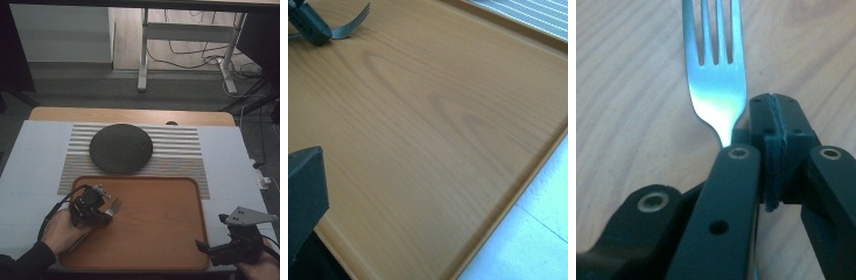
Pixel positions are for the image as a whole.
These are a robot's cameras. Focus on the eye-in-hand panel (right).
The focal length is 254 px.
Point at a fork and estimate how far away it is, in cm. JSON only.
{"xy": [715, 75], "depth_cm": 10.5}
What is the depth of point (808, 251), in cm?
11.1
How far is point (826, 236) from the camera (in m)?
0.071
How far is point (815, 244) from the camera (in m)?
0.077
